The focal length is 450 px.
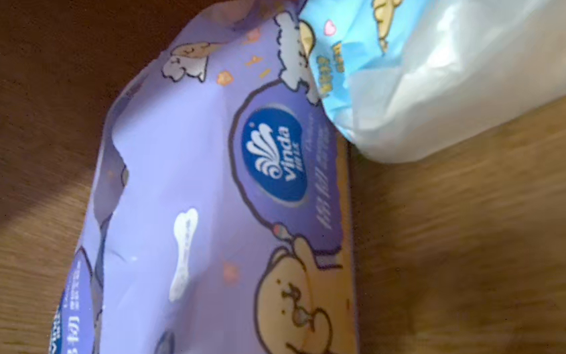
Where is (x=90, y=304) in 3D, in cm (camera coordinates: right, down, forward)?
(-5.5, 3.3, 13.0)

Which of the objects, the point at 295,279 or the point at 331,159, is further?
the point at 331,159

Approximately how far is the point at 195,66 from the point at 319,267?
67mm

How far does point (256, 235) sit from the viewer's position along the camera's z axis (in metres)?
0.119

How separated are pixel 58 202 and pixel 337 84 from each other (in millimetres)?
134

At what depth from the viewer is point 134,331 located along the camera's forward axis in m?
0.116

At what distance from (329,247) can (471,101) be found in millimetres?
55

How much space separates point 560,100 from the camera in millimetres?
107

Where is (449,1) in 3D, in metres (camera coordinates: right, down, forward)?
(0.035, -0.034, 0.092)

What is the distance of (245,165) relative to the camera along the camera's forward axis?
123 millimetres

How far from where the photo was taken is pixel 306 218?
0.422 ft

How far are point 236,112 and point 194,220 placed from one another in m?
0.030

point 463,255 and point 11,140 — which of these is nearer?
point 463,255

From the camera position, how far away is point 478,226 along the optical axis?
0.380 feet

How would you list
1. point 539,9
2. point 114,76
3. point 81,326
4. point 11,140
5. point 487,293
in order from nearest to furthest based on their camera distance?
1. point 539,9
2. point 487,293
3. point 81,326
4. point 11,140
5. point 114,76

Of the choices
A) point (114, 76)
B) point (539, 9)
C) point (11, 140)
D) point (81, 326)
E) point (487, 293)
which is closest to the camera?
point (539, 9)

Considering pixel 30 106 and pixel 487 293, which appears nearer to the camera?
pixel 487 293

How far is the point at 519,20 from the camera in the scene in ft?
0.280

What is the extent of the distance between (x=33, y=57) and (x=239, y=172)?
14.4 cm

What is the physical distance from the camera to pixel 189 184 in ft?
0.401

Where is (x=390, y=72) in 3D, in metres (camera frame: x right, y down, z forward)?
(0.027, -0.025, 0.111)

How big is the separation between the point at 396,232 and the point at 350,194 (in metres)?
0.022

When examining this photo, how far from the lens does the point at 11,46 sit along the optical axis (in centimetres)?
20.1
